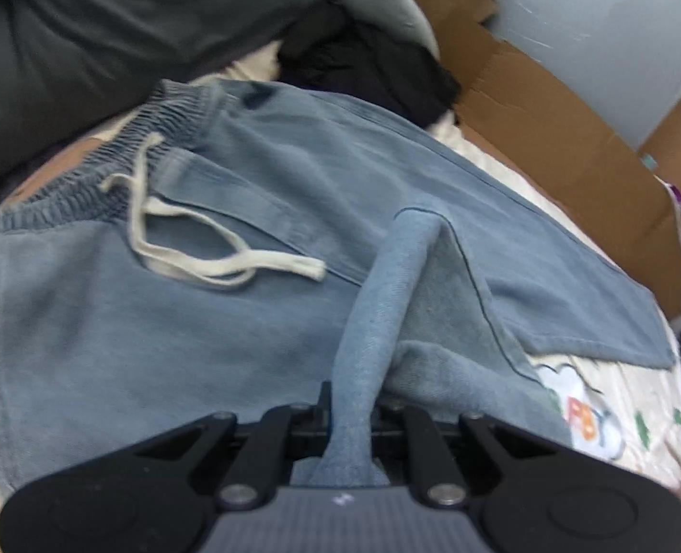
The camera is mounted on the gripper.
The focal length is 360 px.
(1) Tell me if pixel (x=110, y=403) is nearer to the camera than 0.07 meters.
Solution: no
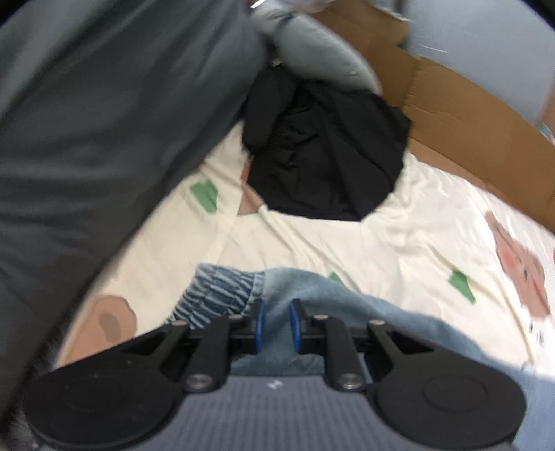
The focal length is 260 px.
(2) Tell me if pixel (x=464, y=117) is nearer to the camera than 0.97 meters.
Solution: yes
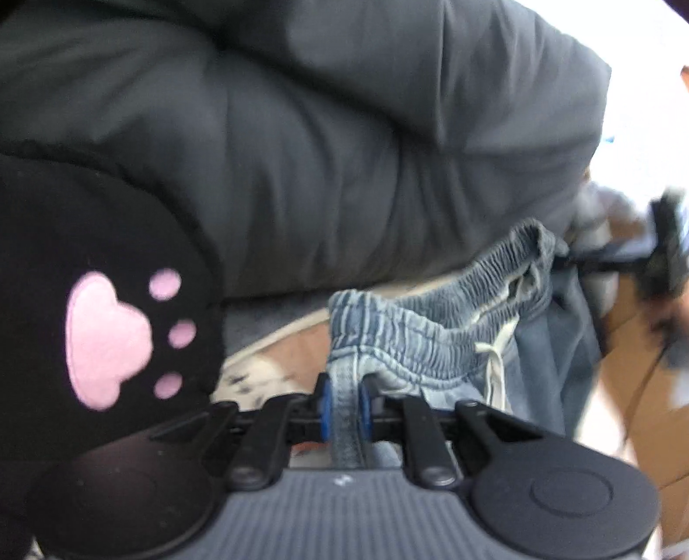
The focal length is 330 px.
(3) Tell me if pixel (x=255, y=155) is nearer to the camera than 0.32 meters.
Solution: yes
